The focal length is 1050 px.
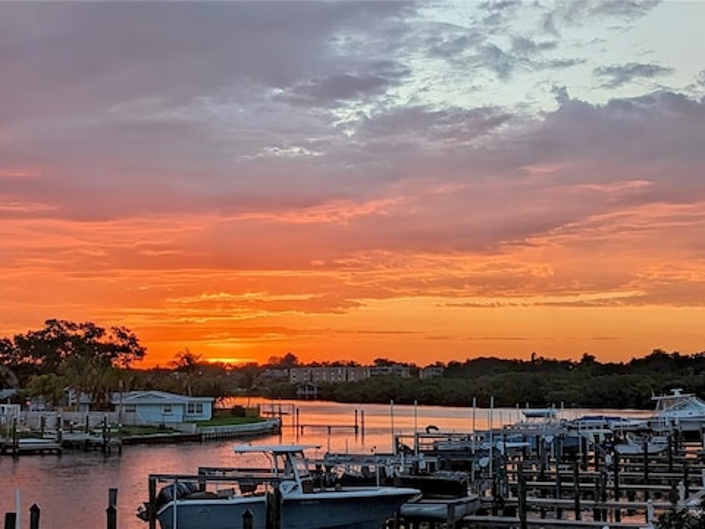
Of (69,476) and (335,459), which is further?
(69,476)

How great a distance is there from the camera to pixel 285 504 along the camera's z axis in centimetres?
2919

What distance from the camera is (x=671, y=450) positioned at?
49985 millimetres

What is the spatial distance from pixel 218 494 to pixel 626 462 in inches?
1171

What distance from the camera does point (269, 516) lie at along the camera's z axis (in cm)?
2723

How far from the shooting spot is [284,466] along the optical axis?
31246 mm

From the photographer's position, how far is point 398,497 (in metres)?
30.0

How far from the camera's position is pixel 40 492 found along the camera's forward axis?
57.5 metres

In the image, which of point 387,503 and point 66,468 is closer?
point 387,503

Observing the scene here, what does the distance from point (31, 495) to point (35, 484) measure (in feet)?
22.8

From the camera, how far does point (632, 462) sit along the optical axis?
53.8 meters

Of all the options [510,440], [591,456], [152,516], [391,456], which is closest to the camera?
[152,516]

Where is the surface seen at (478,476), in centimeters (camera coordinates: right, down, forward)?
(465, 786, 3901)

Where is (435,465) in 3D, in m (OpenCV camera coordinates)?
(3.17, 7.65, 40.20)

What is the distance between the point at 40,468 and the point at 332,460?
46360 millimetres

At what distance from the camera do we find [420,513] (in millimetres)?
31566

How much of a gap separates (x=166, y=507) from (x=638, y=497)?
73.9ft

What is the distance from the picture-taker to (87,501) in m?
53.3

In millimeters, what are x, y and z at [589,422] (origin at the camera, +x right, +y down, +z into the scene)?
(12885, 8577, 57378)

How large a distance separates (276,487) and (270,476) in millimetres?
1395

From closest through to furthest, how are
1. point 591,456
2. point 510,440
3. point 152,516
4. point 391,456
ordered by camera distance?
1. point 152,516
2. point 391,456
3. point 510,440
4. point 591,456

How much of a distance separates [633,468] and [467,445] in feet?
38.2
